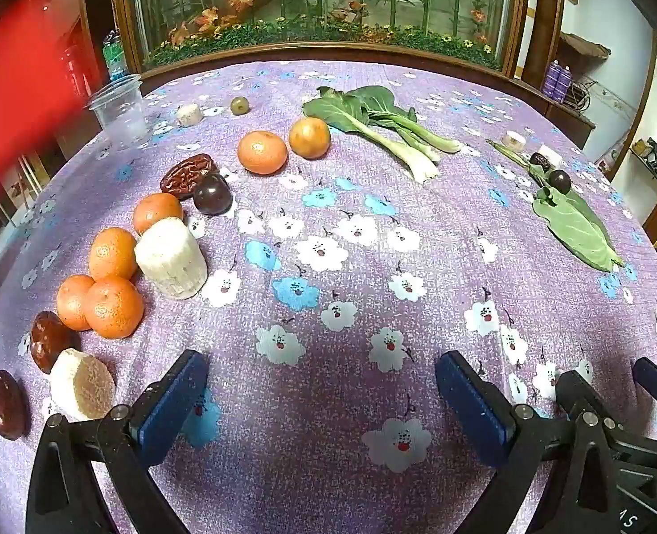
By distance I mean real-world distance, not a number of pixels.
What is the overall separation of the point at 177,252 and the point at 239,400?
7.1 cm

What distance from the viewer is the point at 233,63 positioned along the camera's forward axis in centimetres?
87.3

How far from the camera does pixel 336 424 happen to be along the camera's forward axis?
9.3cm

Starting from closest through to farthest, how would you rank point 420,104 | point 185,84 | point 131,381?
point 131,381 → point 420,104 → point 185,84

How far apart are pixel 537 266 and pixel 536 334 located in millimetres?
52

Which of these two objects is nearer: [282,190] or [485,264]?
[485,264]

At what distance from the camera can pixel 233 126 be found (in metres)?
0.249

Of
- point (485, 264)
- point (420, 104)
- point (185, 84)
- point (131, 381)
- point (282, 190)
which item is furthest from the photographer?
point (185, 84)

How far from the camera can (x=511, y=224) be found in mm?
166

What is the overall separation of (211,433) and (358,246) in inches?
4.59

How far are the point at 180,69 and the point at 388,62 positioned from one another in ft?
2.979

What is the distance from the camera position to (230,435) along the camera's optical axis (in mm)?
88

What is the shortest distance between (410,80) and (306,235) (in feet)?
1.400

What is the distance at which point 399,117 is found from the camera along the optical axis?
0.779 ft

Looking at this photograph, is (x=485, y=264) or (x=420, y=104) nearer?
(x=485, y=264)

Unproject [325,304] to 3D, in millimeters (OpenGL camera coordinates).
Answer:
(-2, -17, -127)

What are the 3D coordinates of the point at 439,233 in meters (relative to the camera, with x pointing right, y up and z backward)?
(0.066, 0.020, -0.154)

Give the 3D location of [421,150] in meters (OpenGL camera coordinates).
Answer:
(0.076, 0.094, -0.200)

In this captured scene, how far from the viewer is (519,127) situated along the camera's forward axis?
313 millimetres

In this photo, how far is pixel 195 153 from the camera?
21.5cm

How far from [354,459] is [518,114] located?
21.91 inches

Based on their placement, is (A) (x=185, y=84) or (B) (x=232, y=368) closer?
(B) (x=232, y=368)

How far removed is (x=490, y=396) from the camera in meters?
0.069
